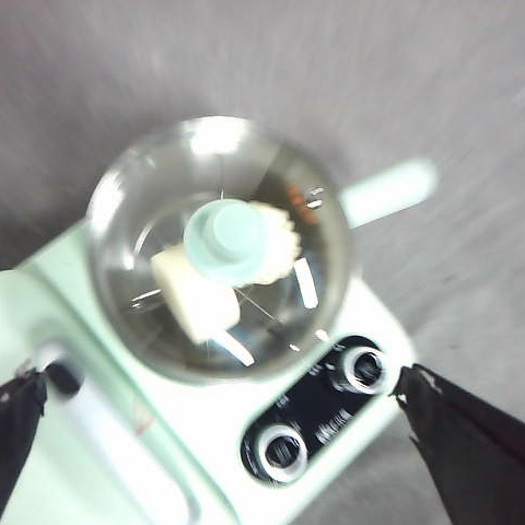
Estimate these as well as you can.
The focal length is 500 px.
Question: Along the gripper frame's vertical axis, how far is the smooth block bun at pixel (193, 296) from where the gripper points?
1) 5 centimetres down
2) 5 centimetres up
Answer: 1) 5 centimetres down

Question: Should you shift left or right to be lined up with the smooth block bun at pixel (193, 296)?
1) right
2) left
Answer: 2) left

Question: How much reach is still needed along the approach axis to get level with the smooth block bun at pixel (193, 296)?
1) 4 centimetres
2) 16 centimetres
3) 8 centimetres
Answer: 2) 16 centimetres

